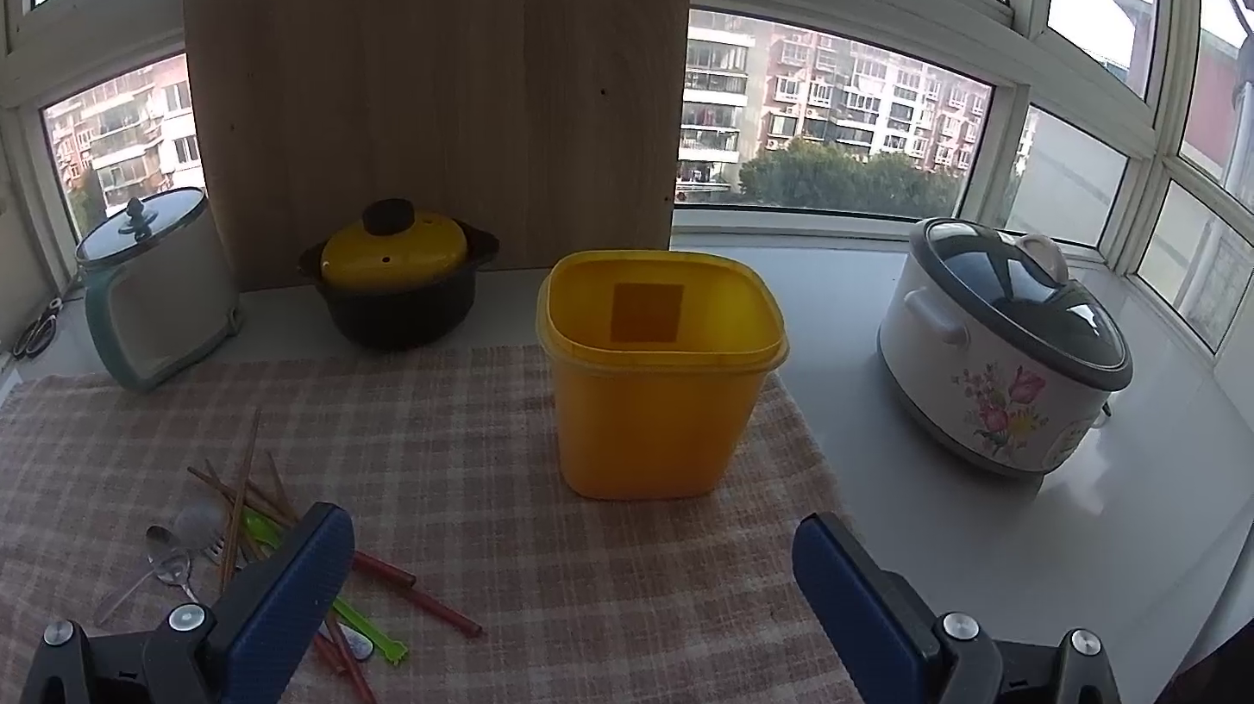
> What does the yellow bin measure across?
Roughly 0.118m.
> The yellow bin: how long?
Best guess, 0.171m.
> Length of the straight line joining the yellow bin located at (691, 312) and the wooden board located at (489, 67)?
0.328m or so.
> Camera-to-yellow bin range?
The yellow bin sits about 0.380m away.
> Looking at this photo, what's the depth of the wooden board?
0.481m.
